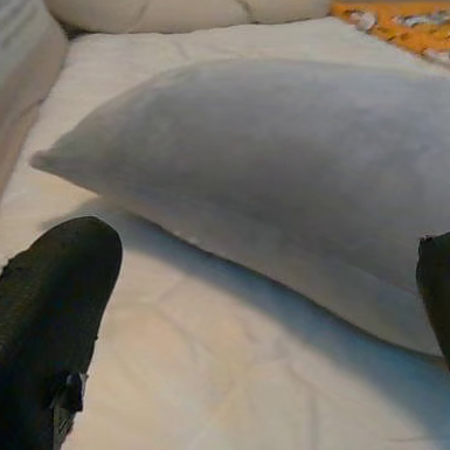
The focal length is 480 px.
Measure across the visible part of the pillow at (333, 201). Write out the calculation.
Real size ≈ 16.0 cm
Endpoints: (291, 287), (398, 71)
Apparent size = √((398 - 291)² + (287 - 71)²) = 241 px
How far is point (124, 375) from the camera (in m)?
0.307
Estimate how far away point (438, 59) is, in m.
0.890
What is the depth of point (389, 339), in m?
0.282
